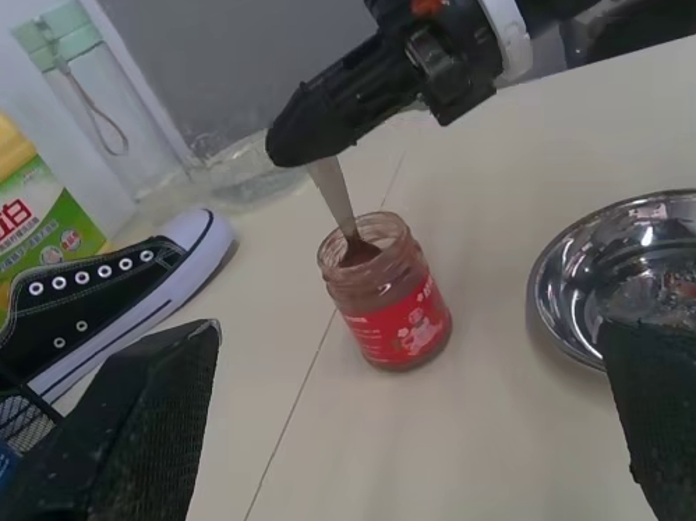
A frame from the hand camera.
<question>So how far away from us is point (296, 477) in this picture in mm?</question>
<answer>293 mm</answer>
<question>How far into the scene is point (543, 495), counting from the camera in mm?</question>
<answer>230 mm</answer>
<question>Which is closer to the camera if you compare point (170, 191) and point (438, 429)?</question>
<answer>Point (438, 429)</answer>
